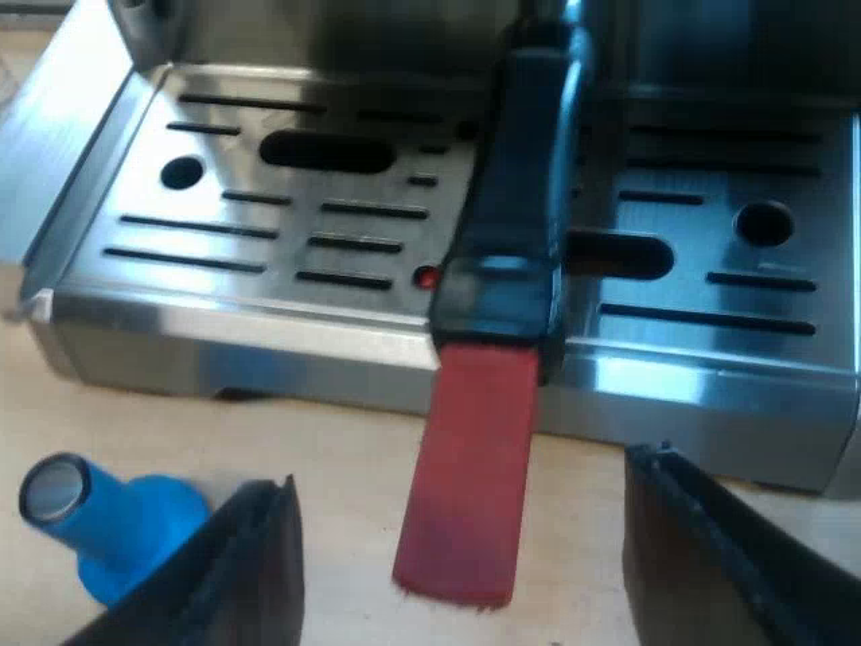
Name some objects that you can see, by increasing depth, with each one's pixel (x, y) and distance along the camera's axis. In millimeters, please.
blue coffee tamper: [120, 533]; 275 mm
silver espresso machine: [199, 198]; 325 mm

